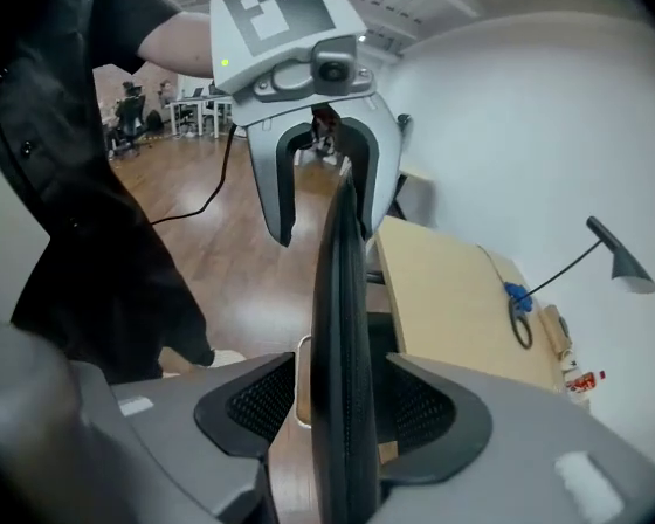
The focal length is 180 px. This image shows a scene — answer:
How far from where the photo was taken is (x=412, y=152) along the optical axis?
2.065m

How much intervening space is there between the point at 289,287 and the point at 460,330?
40.48 inches

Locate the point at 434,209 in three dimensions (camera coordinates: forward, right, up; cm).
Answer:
(161.7, 110.4, 55.2)

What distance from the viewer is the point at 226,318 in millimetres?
954

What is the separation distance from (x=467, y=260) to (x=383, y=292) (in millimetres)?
787

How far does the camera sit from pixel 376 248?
2.165 ft

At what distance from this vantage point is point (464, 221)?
1234 millimetres

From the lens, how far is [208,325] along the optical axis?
89.7 centimetres

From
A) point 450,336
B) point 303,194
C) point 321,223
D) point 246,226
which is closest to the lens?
point 450,336

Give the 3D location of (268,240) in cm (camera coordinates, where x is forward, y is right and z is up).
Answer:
(140.8, -48.2, 17.7)

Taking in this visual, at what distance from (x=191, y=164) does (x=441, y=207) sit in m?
3.104

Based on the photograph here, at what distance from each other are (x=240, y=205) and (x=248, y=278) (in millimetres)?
855

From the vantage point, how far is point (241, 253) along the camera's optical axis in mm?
1265

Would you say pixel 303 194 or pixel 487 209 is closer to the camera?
pixel 487 209

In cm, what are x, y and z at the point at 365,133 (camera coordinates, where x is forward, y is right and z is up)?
(10.7, 2.5, 9.0)

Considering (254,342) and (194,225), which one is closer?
(254,342)

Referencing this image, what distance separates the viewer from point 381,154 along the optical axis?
0.110 meters

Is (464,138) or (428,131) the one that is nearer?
(464,138)

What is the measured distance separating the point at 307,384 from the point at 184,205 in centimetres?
184.3

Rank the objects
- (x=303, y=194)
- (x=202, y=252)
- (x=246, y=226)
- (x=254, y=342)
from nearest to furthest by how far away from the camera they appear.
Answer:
(x=254, y=342) < (x=202, y=252) < (x=246, y=226) < (x=303, y=194)

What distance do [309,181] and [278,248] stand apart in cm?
127.5

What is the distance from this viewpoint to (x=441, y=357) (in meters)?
0.308

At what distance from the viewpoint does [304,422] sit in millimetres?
741
